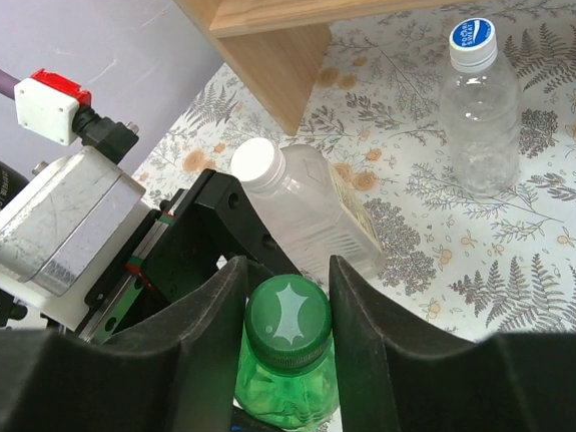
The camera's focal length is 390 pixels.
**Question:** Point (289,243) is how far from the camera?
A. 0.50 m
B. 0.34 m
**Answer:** B.

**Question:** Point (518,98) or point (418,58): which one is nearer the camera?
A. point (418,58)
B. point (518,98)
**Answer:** B.

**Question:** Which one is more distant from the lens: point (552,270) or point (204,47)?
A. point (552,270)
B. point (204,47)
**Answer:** B.

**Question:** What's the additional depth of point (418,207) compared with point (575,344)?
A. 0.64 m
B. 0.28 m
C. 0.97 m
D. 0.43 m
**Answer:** D.

